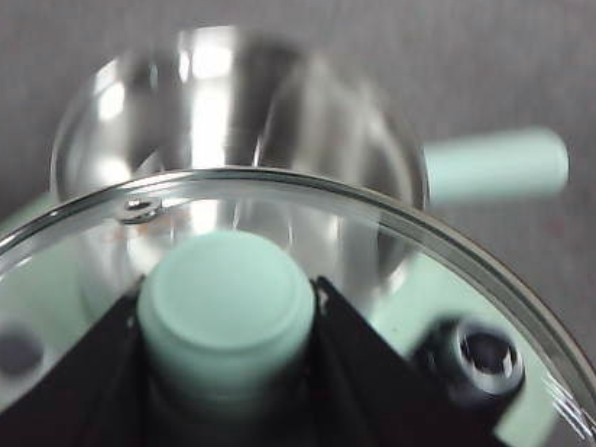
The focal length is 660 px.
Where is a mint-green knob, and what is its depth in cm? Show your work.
Position in the image: (224, 301)
Edges: (226, 232), (226, 413)
Apparent size = 413 - 232 = 181 px
Real size ~ 2.8 cm
Distance = focal length * real size / apparent size = 660 * 2.8 / 181 = 10.2 cm
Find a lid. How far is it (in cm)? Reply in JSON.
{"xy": [16, 308], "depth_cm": 16.3}
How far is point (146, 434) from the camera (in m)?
0.107
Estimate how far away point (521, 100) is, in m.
0.501
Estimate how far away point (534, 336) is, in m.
0.156
